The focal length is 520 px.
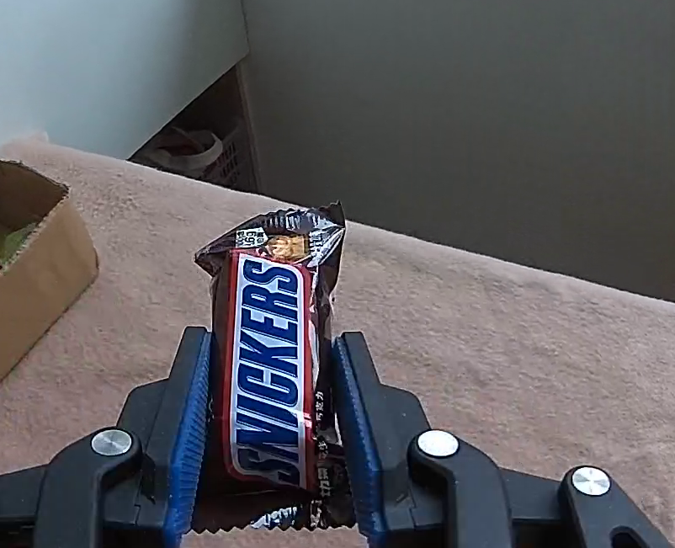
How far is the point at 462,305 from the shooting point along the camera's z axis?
0.915 ft

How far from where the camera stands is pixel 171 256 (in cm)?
30.7

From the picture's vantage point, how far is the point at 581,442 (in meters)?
0.221

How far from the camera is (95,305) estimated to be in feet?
0.931

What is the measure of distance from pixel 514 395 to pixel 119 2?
0.560 metres

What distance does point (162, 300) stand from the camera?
0.285 meters

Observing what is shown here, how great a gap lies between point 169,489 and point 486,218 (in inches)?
31.71

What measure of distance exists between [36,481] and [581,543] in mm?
84

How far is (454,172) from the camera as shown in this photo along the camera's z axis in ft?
2.576

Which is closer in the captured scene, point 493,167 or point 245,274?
point 245,274

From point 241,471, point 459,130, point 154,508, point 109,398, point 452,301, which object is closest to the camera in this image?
point 154,508

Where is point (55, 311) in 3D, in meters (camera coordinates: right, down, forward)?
(-0.163, 0.025, 0.272)

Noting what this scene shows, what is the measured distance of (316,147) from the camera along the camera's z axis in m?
0.862

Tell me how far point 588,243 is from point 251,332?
2.565 feet

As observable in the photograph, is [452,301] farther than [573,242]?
No

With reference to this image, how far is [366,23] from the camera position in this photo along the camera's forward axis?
0.663 metres

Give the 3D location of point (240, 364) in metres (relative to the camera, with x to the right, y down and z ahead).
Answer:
(-0.020, 0.020, 0.108)

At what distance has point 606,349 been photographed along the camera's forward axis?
0.828 ft

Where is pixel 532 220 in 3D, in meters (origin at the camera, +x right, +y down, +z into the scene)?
(0.313, -0.077, 0.785)

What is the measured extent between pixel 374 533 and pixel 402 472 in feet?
0.036

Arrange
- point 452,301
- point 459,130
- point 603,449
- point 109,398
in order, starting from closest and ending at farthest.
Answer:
1. point 603,449
2. point 109,398
3. point 452,301
4. point 459,130

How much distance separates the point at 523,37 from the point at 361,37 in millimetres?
231

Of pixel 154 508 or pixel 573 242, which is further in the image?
pixel 573 242
